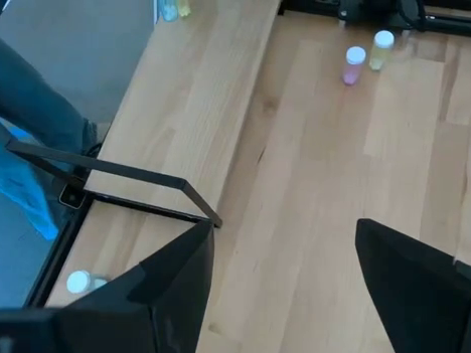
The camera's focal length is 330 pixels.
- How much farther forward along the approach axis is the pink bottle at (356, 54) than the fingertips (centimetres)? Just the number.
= 40.9
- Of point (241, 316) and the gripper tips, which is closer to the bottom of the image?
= point (241, 316)
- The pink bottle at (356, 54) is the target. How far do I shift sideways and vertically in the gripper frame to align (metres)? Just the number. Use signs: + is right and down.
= 0.132, -0.059
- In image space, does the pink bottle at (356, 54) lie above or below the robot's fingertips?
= above
